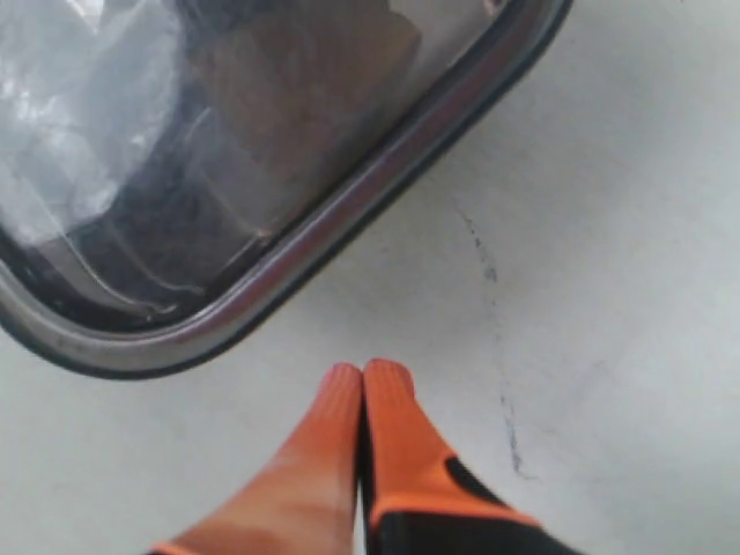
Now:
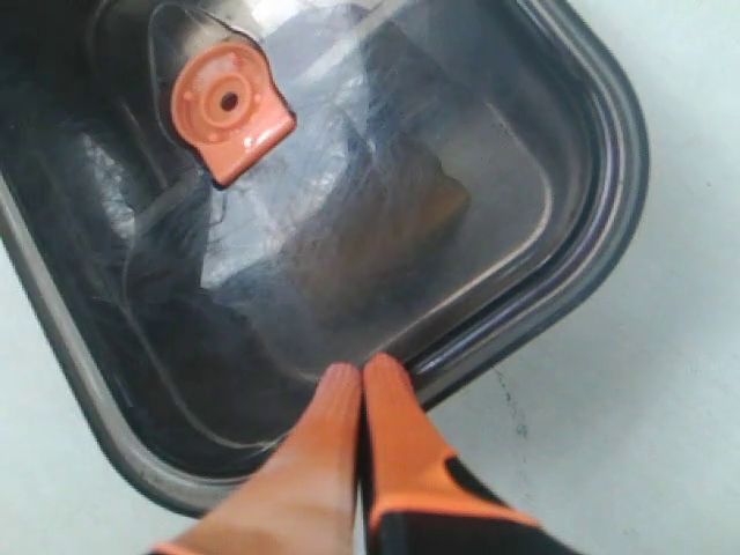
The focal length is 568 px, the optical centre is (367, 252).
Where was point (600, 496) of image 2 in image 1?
[568, 331]
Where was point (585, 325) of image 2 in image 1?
[554, 163]
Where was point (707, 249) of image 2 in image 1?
[679, 71]
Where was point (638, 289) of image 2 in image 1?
[608, 120]
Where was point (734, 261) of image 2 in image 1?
[707, 82]
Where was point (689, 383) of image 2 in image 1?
[658, 212]
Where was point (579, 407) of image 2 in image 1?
[548, 246]
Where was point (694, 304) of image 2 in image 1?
[664, 131]
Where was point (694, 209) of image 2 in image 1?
[666, 30]
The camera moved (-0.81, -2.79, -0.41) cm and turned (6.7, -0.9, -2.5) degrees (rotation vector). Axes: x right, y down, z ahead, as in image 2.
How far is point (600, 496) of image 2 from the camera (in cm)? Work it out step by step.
In image 1: (568, 331)
Lens distortion: small
Without the rotation = (568, 331) rotated by (-6.7, 0.9, 2.5) degrees = (578, 410)
Shift in y = 410 − 496 = -86 px
Pixels from centre = 410 − 252 = 158 px
Depth = (focal length × move down − pixels from centre × move ahead) / shift = (568 × (-2.79) − 158 × (-0.41)) / (-86) = (-1584.72 − (-64.78)) / (-86) = -1519.94 / (-86) = 17.7 cm
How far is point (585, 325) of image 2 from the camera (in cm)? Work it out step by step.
In image 1: (554, 163)
Lens distortion: small
Without the rotation = (554, 163) rotated by (-6.7, 0.9, 2.5) degrees = (564, 238)
Shift in y = 238 − 325 = -87 px
Pixels from centre = 238 − 252 = -14 px
Depth = (focal length × move down − pixels from centre × move ahead) / shift = (568 × (-2.79) − (-14) × (-0.41)) / (-87) = (-1584.72 − 5.74) / (-87) = -1590.46 / (-87) = 18.3 cm
